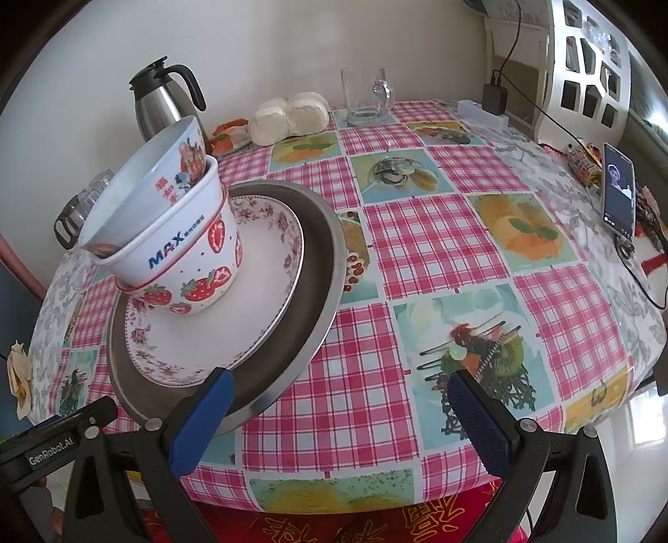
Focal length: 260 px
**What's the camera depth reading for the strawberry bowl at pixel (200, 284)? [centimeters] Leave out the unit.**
16

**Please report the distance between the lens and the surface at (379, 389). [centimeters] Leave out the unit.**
17

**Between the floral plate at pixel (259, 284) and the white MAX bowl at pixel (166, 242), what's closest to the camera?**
white MAX bowl

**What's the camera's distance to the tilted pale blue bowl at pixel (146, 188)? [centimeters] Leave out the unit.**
9

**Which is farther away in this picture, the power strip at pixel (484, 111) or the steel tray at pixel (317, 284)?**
power strip

